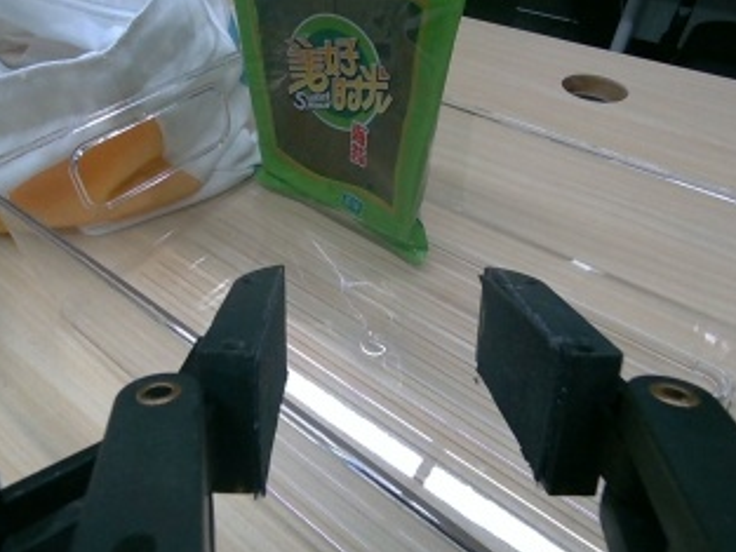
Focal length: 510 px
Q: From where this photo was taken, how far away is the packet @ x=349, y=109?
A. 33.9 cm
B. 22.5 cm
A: B.
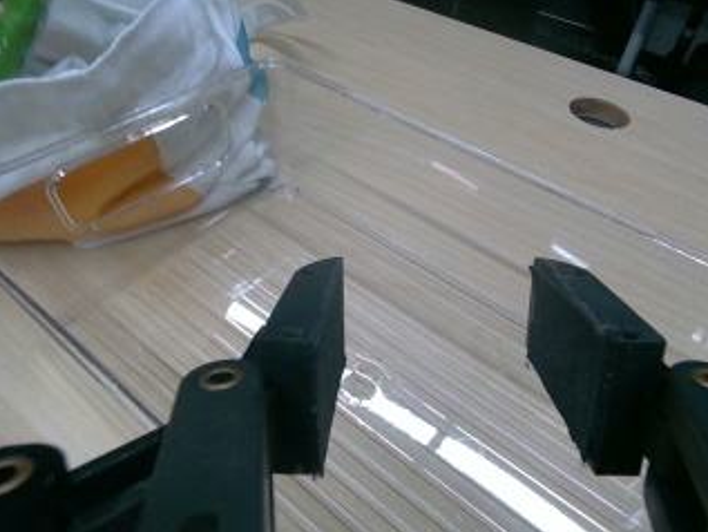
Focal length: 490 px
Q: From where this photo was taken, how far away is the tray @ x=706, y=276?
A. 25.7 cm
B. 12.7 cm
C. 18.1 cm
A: A.
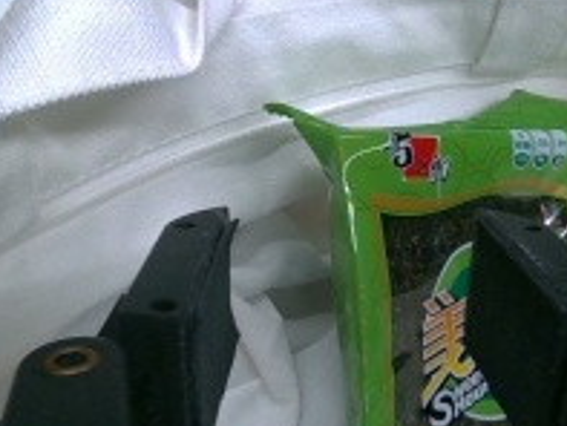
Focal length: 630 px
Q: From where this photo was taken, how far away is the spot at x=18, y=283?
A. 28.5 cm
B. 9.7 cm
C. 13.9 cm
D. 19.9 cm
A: C.
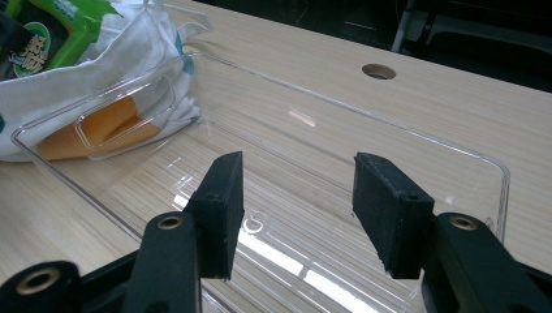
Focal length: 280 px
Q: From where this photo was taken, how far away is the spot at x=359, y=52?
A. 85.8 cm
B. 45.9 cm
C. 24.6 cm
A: B.
